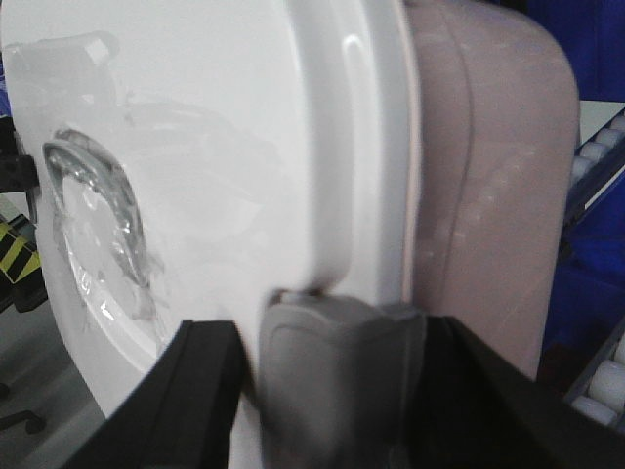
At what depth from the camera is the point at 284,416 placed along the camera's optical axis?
0.325 ft

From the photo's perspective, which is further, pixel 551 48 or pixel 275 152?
pixel 551 48

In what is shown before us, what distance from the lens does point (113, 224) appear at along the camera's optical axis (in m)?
0.18

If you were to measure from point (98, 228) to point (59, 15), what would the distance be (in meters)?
0.08

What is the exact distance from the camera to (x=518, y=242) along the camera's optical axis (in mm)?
124

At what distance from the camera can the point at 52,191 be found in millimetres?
243

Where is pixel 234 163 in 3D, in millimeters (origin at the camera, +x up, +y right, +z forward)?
(13, -18, 110)

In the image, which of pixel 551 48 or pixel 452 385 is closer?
pixel 452 385

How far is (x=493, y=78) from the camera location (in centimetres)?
10.8

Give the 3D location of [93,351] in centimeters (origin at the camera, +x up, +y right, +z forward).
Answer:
(-7.5, -12.5, 27.5)

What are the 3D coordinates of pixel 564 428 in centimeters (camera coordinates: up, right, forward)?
(-3.0, 3.6, 6.9)

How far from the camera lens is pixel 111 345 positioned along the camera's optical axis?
0.794 ft

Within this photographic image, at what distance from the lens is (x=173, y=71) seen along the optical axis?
0.348 feet

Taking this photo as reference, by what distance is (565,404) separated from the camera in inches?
3.04

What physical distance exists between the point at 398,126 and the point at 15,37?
0.736ft

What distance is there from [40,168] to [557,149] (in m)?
0.25

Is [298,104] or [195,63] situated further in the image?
[195,63]

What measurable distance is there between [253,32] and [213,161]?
0.03 m

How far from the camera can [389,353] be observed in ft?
0.29

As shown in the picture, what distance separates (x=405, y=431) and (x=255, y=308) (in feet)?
0.14

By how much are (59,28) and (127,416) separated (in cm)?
14.9
